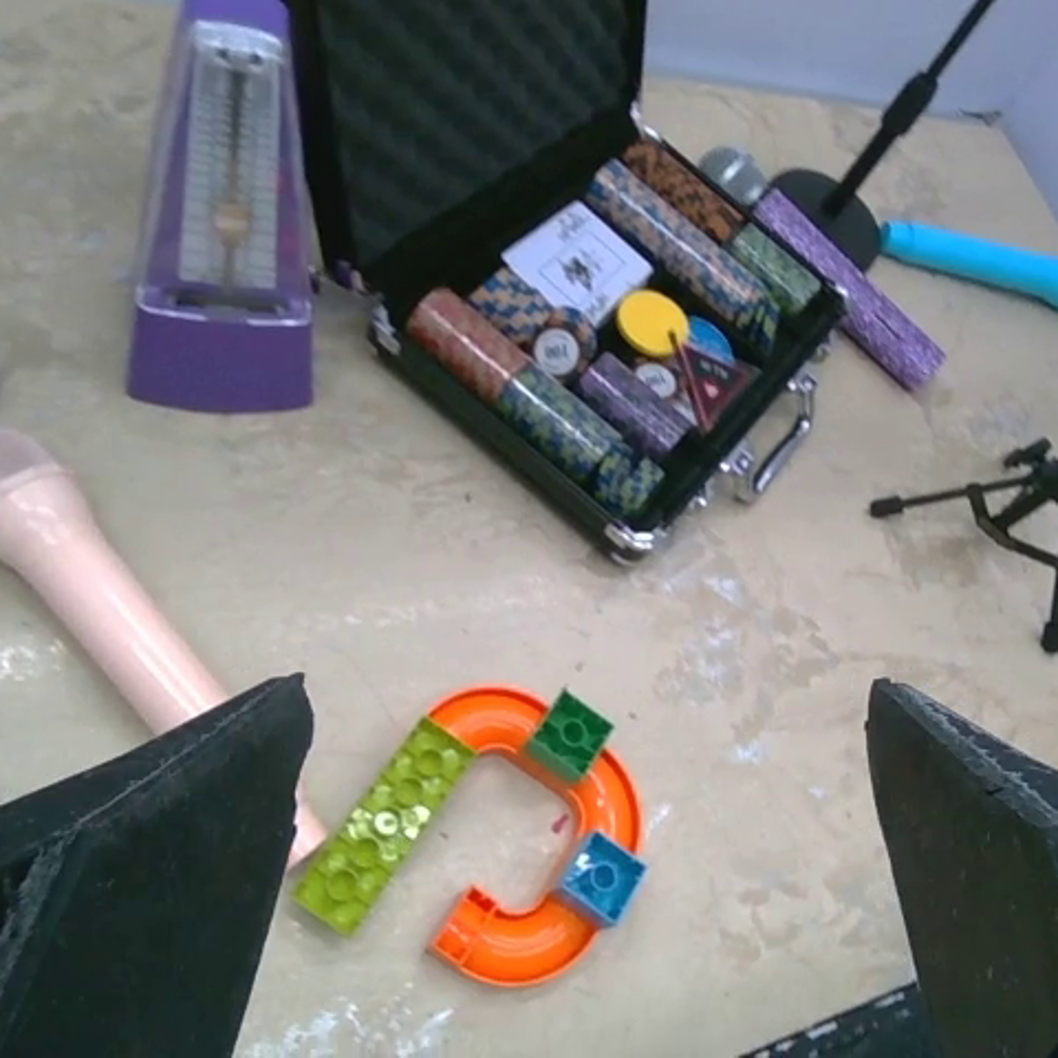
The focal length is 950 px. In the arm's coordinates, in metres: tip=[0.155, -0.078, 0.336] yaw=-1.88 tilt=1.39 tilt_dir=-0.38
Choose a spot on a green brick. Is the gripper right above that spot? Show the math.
Green brick: at (340, 887)
Spot straight below the gripper: (332, 945)
Offset right in the image ≈ -0.002 m
Offset up in the image ≈ 0.022 m
Image right, in the arm's axes = (cos(yaw), sin(yaw)) = (cos(-1.88), sin(-1.88)) = (-0.304, -0.953)
Image up, in the arm's axes = (-sin(yaw), cos(yaw)) = (0.953, -0.304)
Move = offset right × image right + offset up × image up = -0.002 × (-0.304, -0.953) + 0.022 × (0.953, -0.304) = (0.022, -0.005) m
New position = tip + move = (0.155, -0.078) + (0.022, -0.005) = (0.177, -0.083) m
Length of the move = √(0.022² + (-0.005)²) = 0.023 m
Lined up (within 0.02 m)? 0.023 ≥ 0.02, so no
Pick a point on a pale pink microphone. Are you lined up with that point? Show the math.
Pale pink microphone: at (16, 494)
Spot straight below the gripper: (332, 945)
Offset right in the image ≈ -0.164 m
Offset up in the image ≈ 0.165 m
Image right, in the arm's axes = (cos(yaw), sin(yaw)) = (cos(-1.88), sin(-1.88)) = (-0.304, -0.953)
Image up, in the arm's axes = (-sin(yaw), cos(yaw)) = (0.953, -0.304)
Move = offset right × image right + offset up × image up = -0.164 × (-0.304, -0.953) + 0.165 × (0.953, -0.304) = (0.207, 0.106) m
New position = tip + move = (0.155, -0.078) + (0.207, 0.106) = (0.362, 0.028) m
Length of the move = √(0.207² + 0.106²) = 0.233 m
Lined up (within 0.02 m)? 0.233 ≥ 0.02, so no
